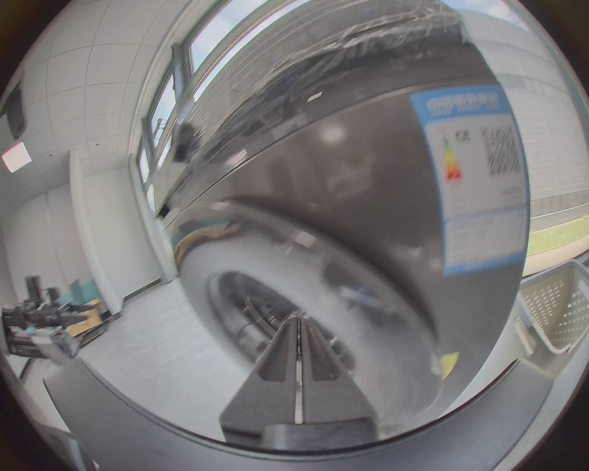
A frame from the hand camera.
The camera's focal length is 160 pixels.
Prompt: how far behind the spot at pixel x=201, y=142, depth-wise, is the spot at pixel x=229, y=331? I need it in cm. Number only.
Response: 19.1

Prompt: does the spot at pixel x=159, y=219 exceed 70 cm in distance from the camera
(yes/no)
Response: no

Prompt: I'm checking: the spot at pixel x=337, y=109 further than 20 cm from the camera? (yes/no)
Response: no

Prompt: How far does the camera sit from the spot at pixel x=396, y=208? I need it in cm. Number only.
Response: 8.4

Prompt: Figure out whether the spot at pixel x=202, y=198 or the spot at pixel x=152, y=236 is nearer the camera.
Response: spot at pixel x=202, y=198

